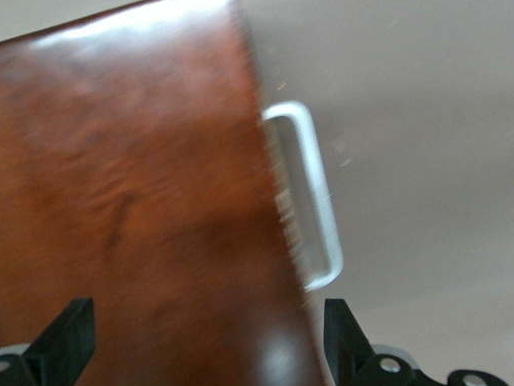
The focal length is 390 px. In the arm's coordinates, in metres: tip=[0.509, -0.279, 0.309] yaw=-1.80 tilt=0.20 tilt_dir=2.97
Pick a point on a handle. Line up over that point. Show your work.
Handle: pixel (326, 220)
Spot straight below the gripper: (216, 207)
Gap right in the image ≈ 0.129 m
Gap up in the image ≈ -0.113 m
Image right, in the arm's axes = (cos(yaw), sin(yaw)) = (cos(-1.80), sin(-1.80)) = (-0.227, -0.974)
Image up, in the arm's axes = (-sin(yaw), cos(yaw)) = (0.974, -0.227)
Move = gap right × image right + gap up × image up = 0.129 × (-0.227, -0.974) + (-0.113) × (0.974, -0.227) = (-0.139, -0.100) m
New position = tip + move = (0.509, -0.279) + (-0.139, -0.100) = (0.370, -0.379) m
Length of the move = √((-0.139)² + (-0.100)²) = 0.171 m
Lined up to begin with (within 0.02 m)? 0.171 ≥ 0.02, so no
